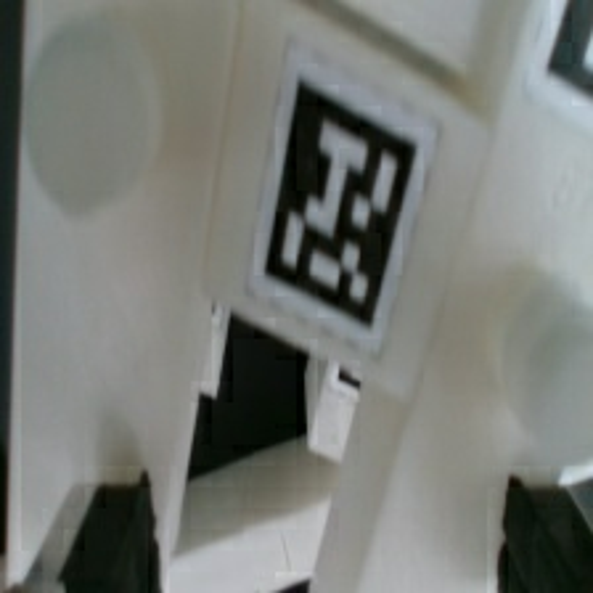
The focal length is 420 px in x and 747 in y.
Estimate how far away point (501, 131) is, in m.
0.066
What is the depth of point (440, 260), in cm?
7.1
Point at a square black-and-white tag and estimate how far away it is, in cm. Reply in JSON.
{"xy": [345, 189], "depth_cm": 6.8}
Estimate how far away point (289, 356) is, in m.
0.187
